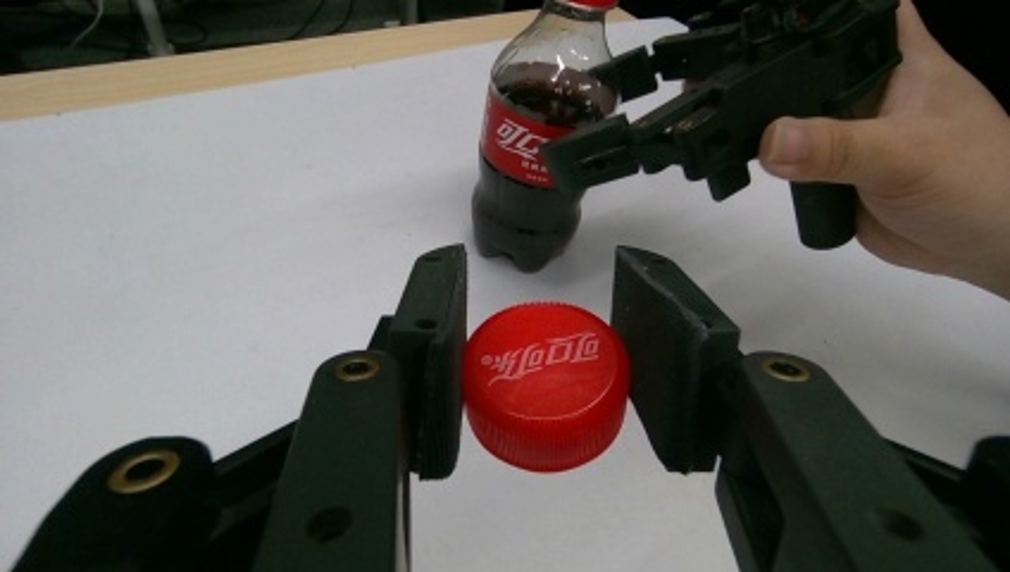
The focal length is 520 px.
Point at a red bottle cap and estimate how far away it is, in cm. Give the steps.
Location: (546, 384)
Endpoints: (546, 303), (546, 470)
Apparent size = 470 - 303 = 167 px
Physical size ≈ 2.8 cm
Depth = focal length · physical size / apparent size = 520 · 2.8 / 167 = 8.7 cm
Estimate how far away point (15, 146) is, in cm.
29.6
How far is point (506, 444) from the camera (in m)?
0.084
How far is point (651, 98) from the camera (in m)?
0.447
